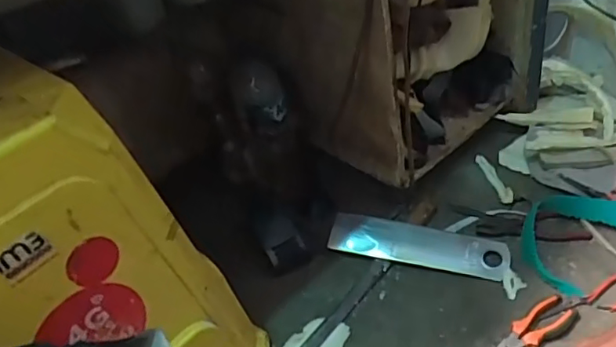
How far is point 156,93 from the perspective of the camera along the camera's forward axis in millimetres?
996

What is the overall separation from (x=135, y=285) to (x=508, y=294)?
556 millimetres

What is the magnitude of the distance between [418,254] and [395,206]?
134 mm

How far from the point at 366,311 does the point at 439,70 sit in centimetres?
44.6

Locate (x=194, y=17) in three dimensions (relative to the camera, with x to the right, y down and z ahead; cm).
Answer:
(-17.5, -24.5, 93.3)

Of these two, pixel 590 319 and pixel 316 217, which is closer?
pixel 590 319

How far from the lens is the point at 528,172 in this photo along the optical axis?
3.408 feet

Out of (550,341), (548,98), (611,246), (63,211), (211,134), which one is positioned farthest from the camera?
(548,98)

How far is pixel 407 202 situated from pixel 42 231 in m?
0.628

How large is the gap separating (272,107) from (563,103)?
2.186 feet

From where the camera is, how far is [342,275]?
925mm

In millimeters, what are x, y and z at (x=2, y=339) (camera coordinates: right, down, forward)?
(-275, 153, 548)

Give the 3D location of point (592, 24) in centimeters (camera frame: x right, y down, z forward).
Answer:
(59.9, -31.5, 112.3)

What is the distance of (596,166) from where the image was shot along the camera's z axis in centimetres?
102.5

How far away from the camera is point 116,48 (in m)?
0.929

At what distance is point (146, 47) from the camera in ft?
3.059

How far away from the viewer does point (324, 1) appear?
79.9 centimetres

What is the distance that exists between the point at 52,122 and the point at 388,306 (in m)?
0.549

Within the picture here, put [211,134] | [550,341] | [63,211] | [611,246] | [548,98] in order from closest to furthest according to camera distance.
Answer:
1. [63,211]
2. [550,341]
3. [611,246]
4. [211,134]
5. [548,98]

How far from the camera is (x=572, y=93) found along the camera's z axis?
1.202 metres

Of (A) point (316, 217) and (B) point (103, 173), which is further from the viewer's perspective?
(A) point (316, 217)

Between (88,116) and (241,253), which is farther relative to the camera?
(241,253)

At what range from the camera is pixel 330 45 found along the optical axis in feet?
2.897
